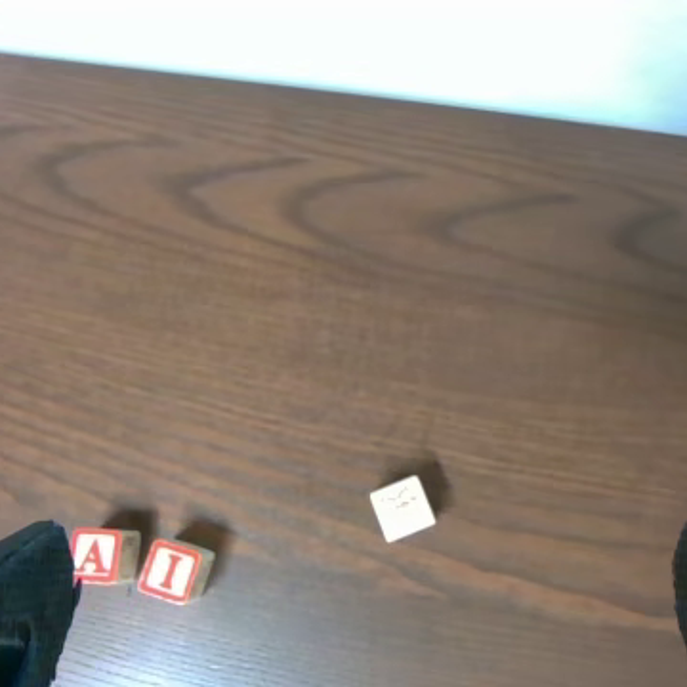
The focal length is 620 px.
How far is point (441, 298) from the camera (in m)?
0.43
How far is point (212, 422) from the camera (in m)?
0.42
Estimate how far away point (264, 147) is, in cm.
48.1
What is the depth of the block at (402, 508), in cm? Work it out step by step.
Real size ≈ 2.9 cm
Edge pixels: (393, 485), (412, 533)
Size in the image = √((412 − 393)² + (533 − 485)²) = 52 px
Depth = focal length × real size ÷ size in the image = 620 × 2.9 ÷ 52 = 34.6 cm
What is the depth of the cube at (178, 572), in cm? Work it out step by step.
Real size ≈ 3.6 cm
Edge pixels: (147, 562), (205, 581)
Size in the image = √((205 − 147)² + (581 − 562)²) = 61 px
Depth = focal length × real size ÷ size in the image = 620 × 3.6 ÷ 61 = 36.6 cm
